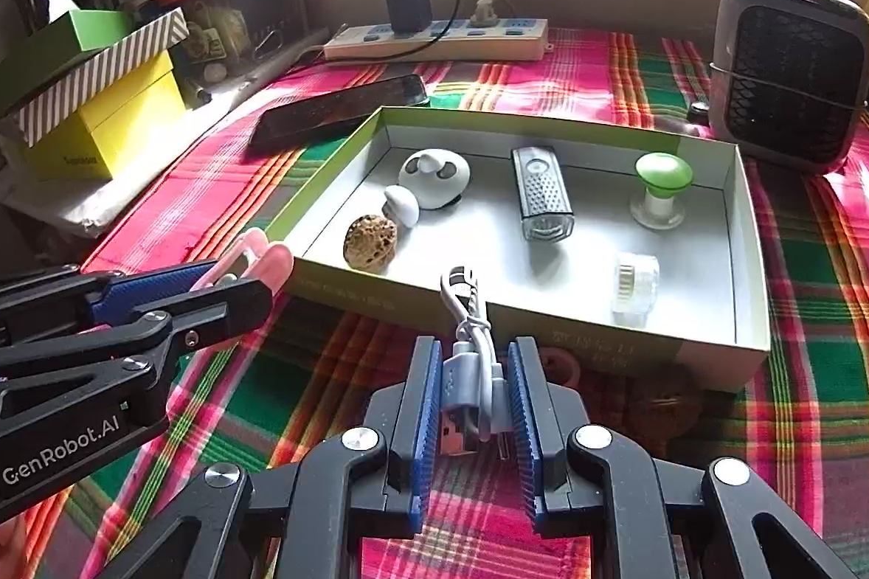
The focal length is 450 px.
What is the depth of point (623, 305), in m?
0.190
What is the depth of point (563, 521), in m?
0.065
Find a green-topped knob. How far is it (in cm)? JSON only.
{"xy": [662, 180], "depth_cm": 22.4}
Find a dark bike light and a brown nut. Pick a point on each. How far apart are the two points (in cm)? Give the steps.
Dark bike light: pixel (542, 194), depth ≈ 23.6 cm
Brown nut: pixel (666, 406), depth ≈ 14.6 cm
Difference across the image ≈ 9.0 cm
Depth difference = 23.6 - 14.6 = 9.0 cm
Total distance = √(difference across the image² + depth difference²) = √(9.0² + 9.0²) = 12.7 cm
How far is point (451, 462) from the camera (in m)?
0.162
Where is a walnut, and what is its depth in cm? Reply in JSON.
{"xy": [369, 242], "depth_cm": 22.0}
